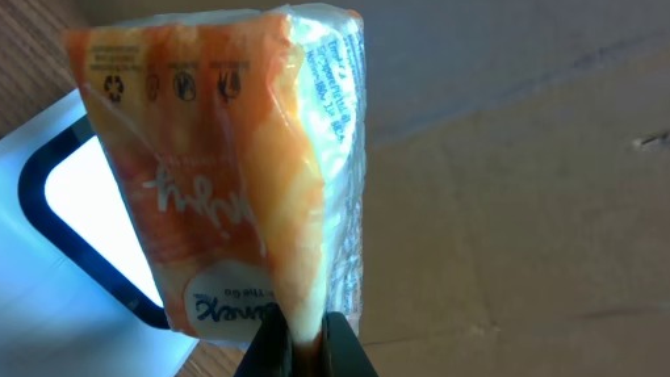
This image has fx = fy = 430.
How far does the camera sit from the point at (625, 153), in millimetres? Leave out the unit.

200

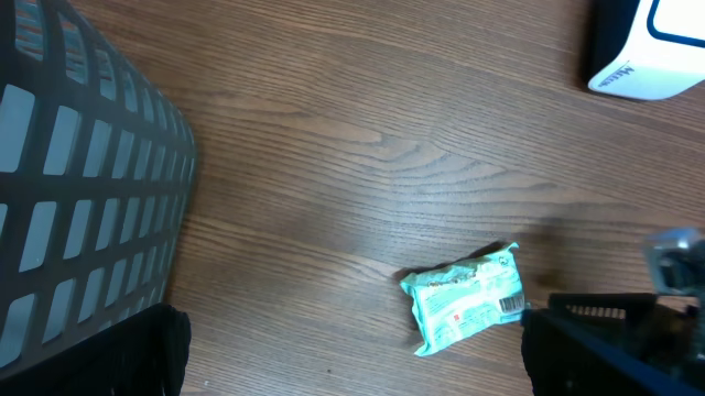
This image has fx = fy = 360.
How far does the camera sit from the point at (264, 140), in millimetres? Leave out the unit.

347

